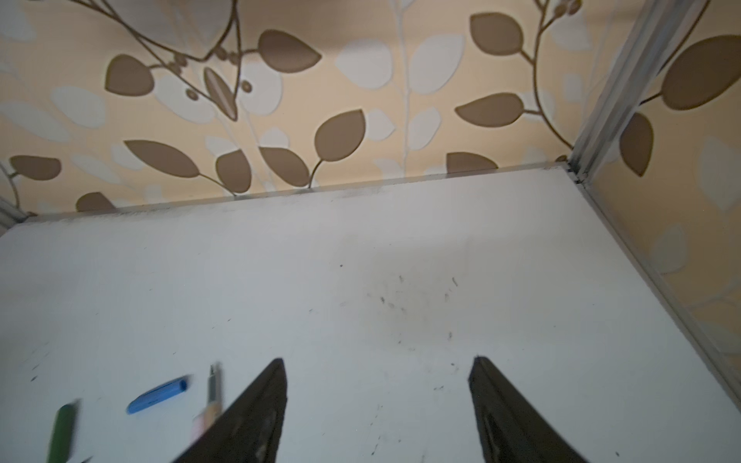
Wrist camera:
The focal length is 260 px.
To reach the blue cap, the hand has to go left.
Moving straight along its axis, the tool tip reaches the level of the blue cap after 11.8 centimeters.
